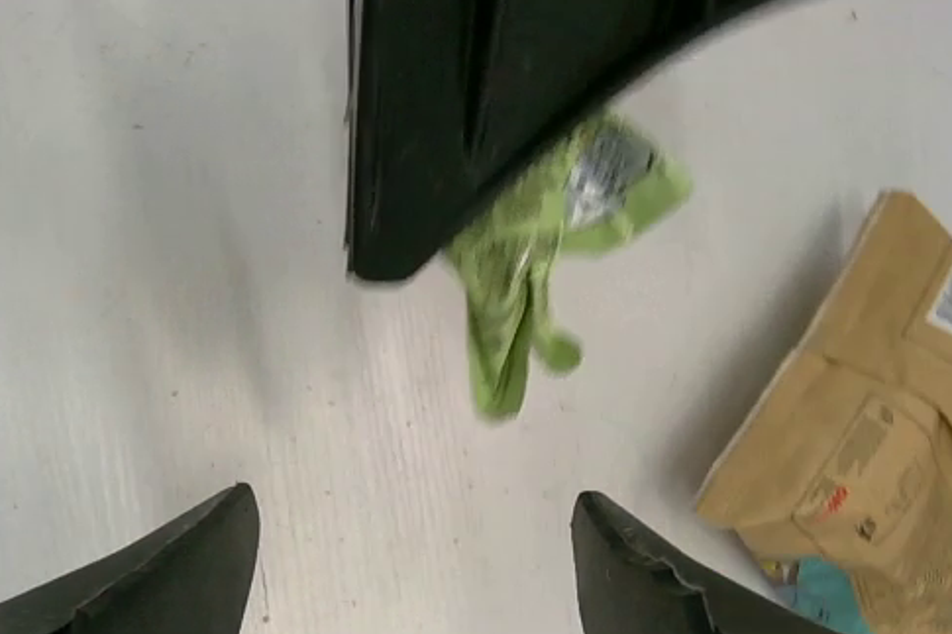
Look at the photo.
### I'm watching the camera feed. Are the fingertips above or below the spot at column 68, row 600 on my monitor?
In the frame, the fingertips are above the spot at column 68, row 600.

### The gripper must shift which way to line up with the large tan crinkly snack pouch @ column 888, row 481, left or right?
The answer is right.

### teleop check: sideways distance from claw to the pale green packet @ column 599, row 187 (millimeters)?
40 mm to the right, approximately.

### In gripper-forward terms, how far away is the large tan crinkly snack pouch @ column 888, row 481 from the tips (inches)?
About 4.2 in.

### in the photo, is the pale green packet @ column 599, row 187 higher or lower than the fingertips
In the photo, the pale green packet @ column 599, row 187 appears higher than the fingertips.

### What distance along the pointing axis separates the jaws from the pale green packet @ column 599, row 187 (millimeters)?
Looks like 66 mm.

